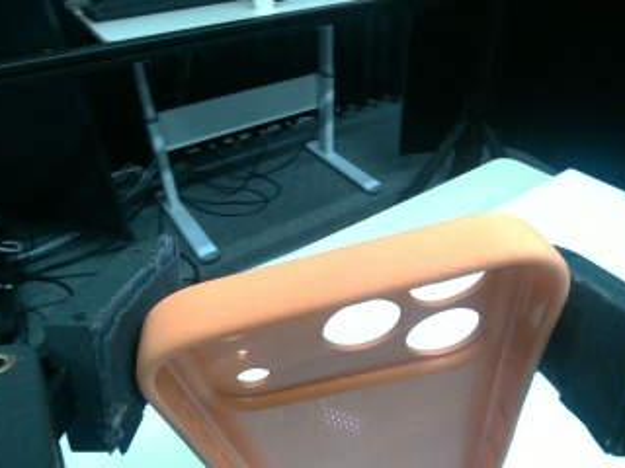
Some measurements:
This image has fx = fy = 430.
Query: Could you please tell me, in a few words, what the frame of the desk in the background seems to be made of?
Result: Painted metal, it seems.
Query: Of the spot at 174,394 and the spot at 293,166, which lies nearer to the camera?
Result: The spot at 174,394, I think.
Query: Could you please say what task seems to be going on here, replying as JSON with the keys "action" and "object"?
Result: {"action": "holding or handling with a gripper", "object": "orange phone case"}
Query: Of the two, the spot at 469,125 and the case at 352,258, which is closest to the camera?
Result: The case at 352,258 is the nearer one.
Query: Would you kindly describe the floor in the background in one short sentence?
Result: The floor is dark grey, looks carpeted, and has loose black cables lying on it.
